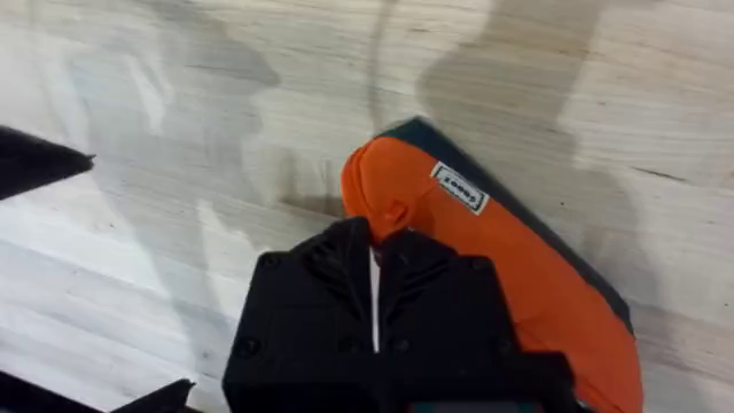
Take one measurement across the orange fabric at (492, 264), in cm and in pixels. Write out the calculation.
Real size ≈ 20.3 cm
Opposite edges: (352, 156), (639, 377)
Apparent size = √((639 - 352)² + (377 - 156)²) = 362 px
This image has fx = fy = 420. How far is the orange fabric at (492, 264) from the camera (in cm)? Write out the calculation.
Depth = focal length × real size / apparent size = 420 × 20.3 / 362 = 23.6 cm
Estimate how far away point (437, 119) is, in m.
0.283
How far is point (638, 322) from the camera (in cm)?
29.7
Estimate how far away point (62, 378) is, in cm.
52.8
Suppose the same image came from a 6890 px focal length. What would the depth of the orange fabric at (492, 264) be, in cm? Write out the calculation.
Depth = focal length × real size / apparent size = 6890 × 20.3 / 362 = 386.4 cm
